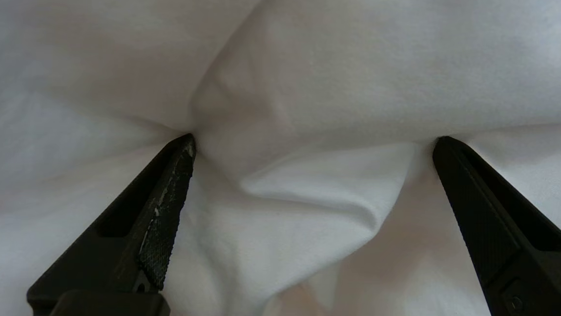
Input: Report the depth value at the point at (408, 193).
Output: 13.2 centimetres
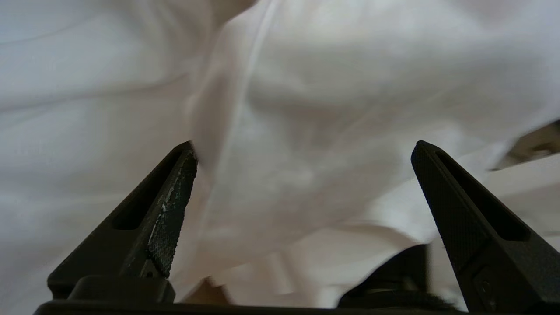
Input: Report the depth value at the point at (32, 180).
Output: 12.9 centimetres
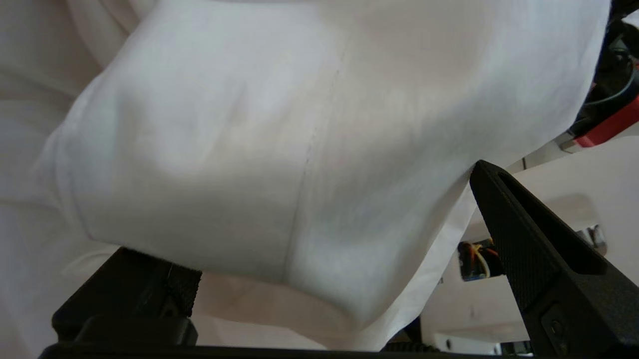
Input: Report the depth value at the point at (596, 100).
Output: 47.9 centimetres
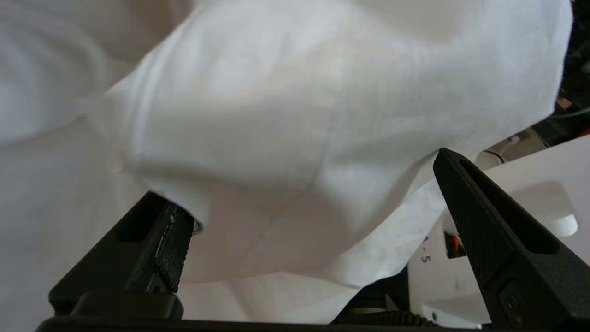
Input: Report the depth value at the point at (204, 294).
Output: 21.4 centimetres
